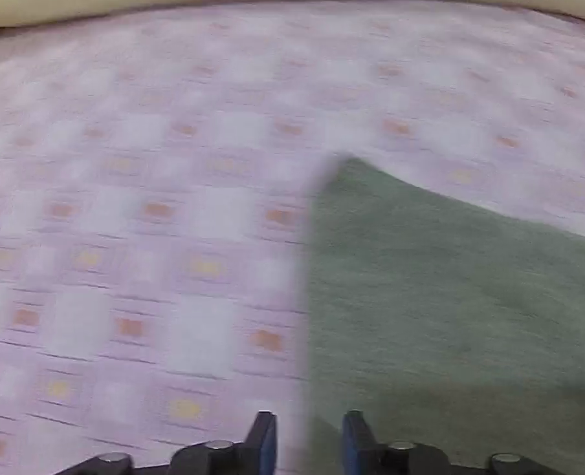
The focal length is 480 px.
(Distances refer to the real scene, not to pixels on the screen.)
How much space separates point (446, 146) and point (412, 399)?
0.203 meters

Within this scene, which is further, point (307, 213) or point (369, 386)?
point (307, 213)

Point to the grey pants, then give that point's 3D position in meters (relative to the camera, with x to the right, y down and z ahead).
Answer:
(513,329), at (0.129, 0.051, 0.262)

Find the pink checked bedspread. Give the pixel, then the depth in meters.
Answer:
(79, 252), 0.321 meters

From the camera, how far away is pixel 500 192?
1.078ft

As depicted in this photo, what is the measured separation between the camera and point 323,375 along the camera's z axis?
0.835 ft

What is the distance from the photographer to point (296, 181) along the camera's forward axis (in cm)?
34.3

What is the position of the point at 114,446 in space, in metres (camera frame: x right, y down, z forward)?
(-0.100, 0.111, 0.238)

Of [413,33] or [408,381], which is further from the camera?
[413,33]

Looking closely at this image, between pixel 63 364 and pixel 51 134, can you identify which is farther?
pixel 51 134

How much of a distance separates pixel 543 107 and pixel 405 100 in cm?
12.9

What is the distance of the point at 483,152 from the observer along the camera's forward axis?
35.3 centimetres

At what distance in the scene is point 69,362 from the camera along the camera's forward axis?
10.67 inches

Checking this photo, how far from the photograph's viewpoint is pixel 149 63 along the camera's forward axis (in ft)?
1.516

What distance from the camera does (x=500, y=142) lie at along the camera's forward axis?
36.0cm

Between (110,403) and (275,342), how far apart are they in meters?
0.102

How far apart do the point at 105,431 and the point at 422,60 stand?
403mm

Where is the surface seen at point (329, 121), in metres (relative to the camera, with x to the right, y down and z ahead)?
(0.028, -0.093, 0.381)

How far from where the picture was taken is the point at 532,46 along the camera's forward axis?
455mm
